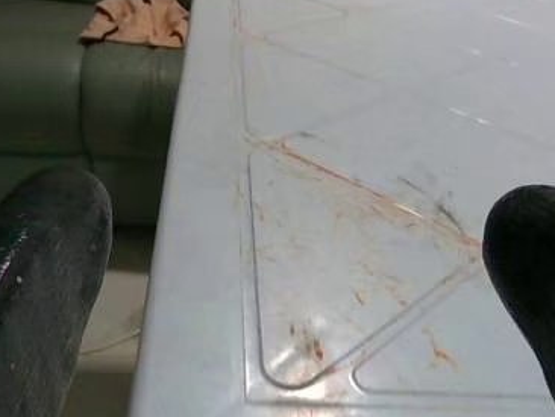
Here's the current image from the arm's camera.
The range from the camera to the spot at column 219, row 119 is 312 mm.
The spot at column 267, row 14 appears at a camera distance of 470 mm.
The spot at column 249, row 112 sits 323 mm from the camera.
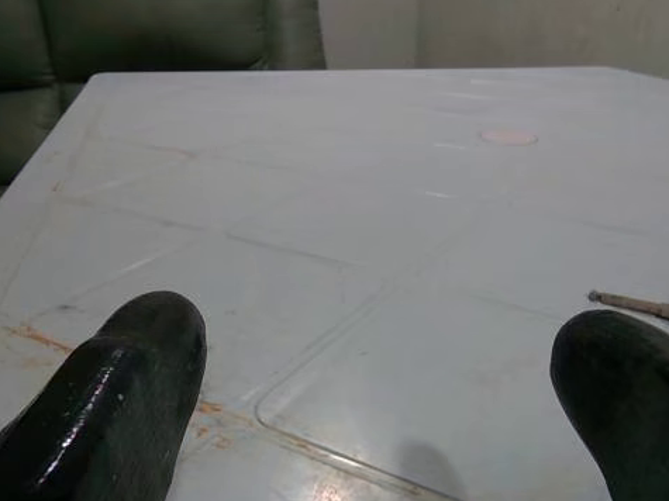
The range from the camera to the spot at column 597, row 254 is 302 mm.
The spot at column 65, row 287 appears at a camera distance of 267 mm.
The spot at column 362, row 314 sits 248 mm from the camera.
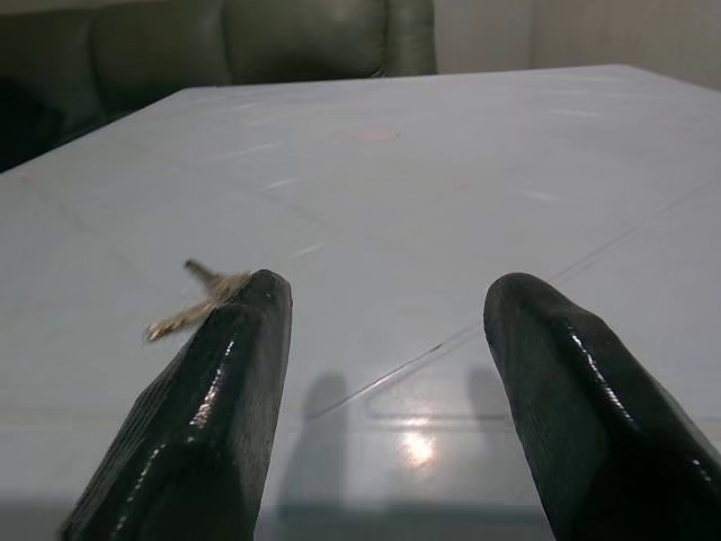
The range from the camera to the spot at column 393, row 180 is 365 mm.
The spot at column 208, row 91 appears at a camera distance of 827 mm.
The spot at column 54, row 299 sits 251 mm from the camera.
